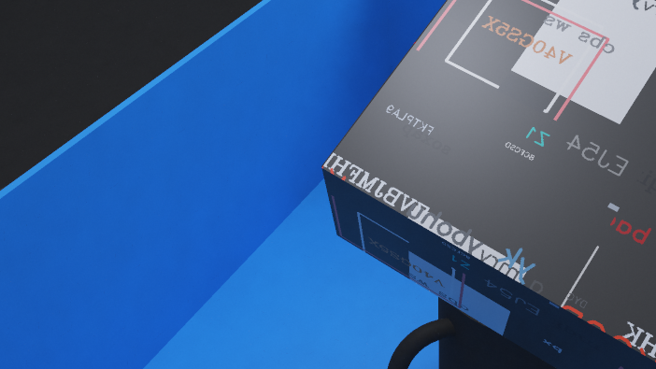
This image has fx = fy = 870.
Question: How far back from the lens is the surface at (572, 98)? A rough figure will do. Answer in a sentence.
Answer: The estimated depth of the surface at (572, 98) from the camera is 33 cm.

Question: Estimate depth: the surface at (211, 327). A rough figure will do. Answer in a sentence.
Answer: In this image, the depth of the surface at (211, 327) is roughly 56 cm.

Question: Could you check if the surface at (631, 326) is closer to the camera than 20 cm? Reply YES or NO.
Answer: NO.

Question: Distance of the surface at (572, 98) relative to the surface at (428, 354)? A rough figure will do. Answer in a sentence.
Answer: The actual distance between the surface at (428, 354) and the surface at (572, 98) is close to 24 cm.

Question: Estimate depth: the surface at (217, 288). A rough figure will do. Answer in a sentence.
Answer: The distance between the lens and the surface at (217, 288) is 58 cm.

